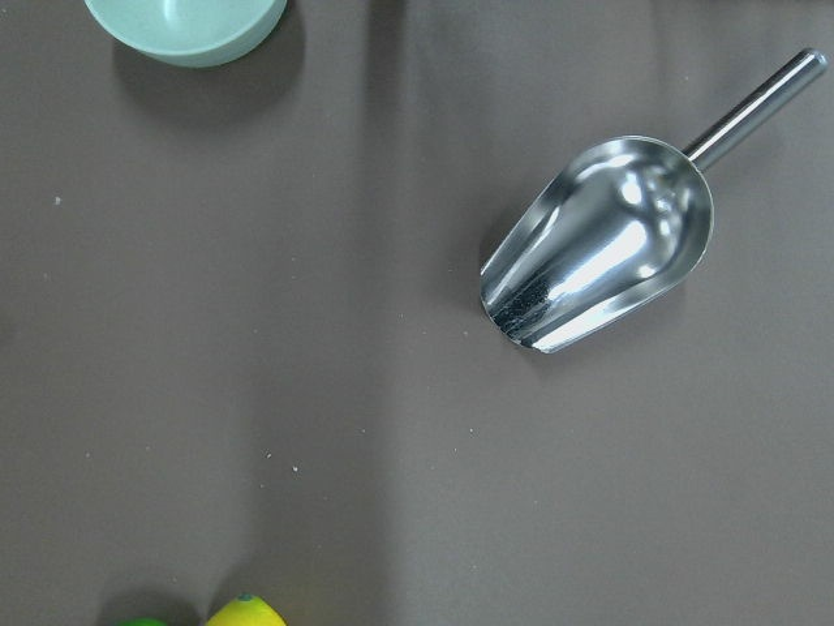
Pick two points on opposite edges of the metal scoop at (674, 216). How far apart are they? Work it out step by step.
Physical size ~ 8.6 cm
Opposite edges: (628, 137), (699, 260)
Size in the image = sqrt((699 - 628)**2 + (260 - 137)**2) = 142 px
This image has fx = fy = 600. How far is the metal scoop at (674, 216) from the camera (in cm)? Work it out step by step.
Distance from the camera = focal length * physical size / size in the image = 600 * 8.6 / 142 = 36.3 cm
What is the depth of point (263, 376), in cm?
40.4
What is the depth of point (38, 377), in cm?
41.0
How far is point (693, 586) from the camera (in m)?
0.385
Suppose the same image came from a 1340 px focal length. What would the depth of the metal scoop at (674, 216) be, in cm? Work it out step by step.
Distance from the camera = focal length * physical size / size in the image = 1340 * 8.6 / 142 = 81.2 cm
